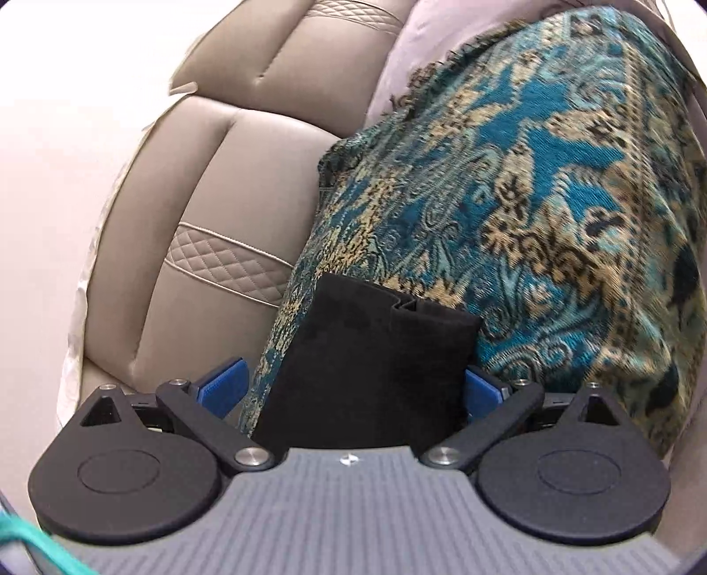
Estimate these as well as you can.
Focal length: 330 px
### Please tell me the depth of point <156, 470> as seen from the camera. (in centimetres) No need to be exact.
5 cm

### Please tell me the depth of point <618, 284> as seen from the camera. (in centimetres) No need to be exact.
10 cm

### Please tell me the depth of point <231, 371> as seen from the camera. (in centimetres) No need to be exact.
11 cm

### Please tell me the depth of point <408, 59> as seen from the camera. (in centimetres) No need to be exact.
46 cm

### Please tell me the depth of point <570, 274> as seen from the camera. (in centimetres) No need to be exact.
12 cm

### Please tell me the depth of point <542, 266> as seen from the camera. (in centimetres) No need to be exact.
13 cm

